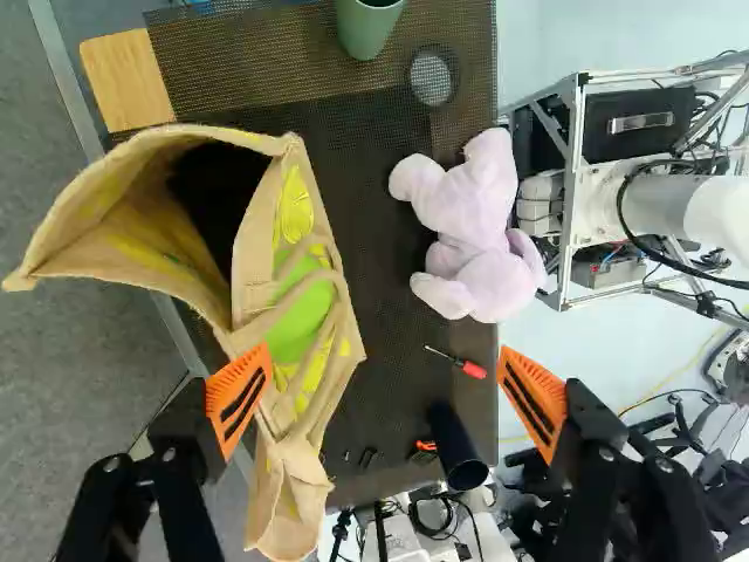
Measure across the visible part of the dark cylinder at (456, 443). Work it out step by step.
Real size ~ 7.6 cm
Edges: (438, 455), (469, 436)
Size in pixels = sqrt((469 - 438)**2 + (455 - 436)**2) = 36 px
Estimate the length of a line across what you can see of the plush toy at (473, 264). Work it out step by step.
Real size ~ 23.2 cm
Edges: (449, 170), (489, 323)
Size in pixels = sqrt((489 - 449)**2 + (323 - 170)**2) = 158 px
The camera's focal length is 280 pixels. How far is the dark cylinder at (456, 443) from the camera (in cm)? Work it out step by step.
Depth = focal length * real size / size in pixels = 280 * 7.6 / 36 = 59.1 cm
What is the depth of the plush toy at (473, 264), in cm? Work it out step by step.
Depth = focal length * real size / size in pixels = 280 * 23.2 / 158 = 41.1 cm
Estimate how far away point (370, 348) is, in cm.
60.7
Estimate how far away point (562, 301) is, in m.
0.750
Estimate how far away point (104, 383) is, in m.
0.360
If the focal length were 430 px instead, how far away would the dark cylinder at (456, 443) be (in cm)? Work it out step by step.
Depth = focal length * real size / size in pixels = 430 * 7.6 / 36 = 90.8 cm
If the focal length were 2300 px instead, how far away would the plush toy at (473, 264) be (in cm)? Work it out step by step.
Depth = focal length * real size / size in pixels = 2300 * 23.2 / 158 = 337.7 cm
